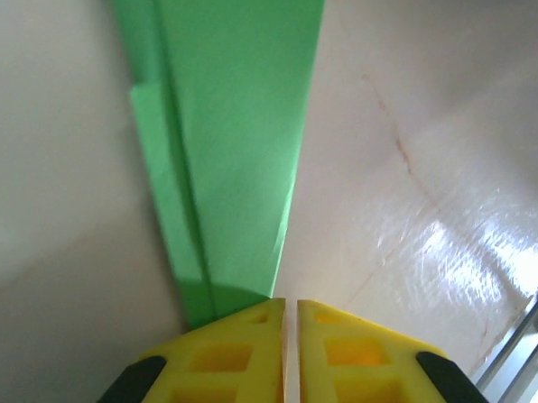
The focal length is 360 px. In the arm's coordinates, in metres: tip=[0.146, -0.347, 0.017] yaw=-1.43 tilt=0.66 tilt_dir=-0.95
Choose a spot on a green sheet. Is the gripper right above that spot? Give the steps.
Green sheet: at (222, 42)
Where the gripper would land: (283, 313)
Gap right in the image ≈ -0.018 m
Gap up in the image ≈ 0.066 m
Image right, in the arm's axes = (cos(yaw), sin(yaw)) = (cos(-1.43), sin(-1.43)) = (0.140, -0.990)
Image up, in the arm's axes = (-sin(yaw), cos(yaw)) = (0.990, 0.140)
Move = gap right × image right + gap up × image up = -0.018 × (0.140, -0.990) + 0.066 × (0.990, 0.140) = (0.063, 0.027) m
Target = tip + move = (0.146, -0.347) + (0.063, 0.027) = (0.209, -0.320) m
Length of the move = √(0.063² + 0.027²) = 0.069 m
Lined up (within 0.02 m)? 0.069 ≥ 0.02, so no
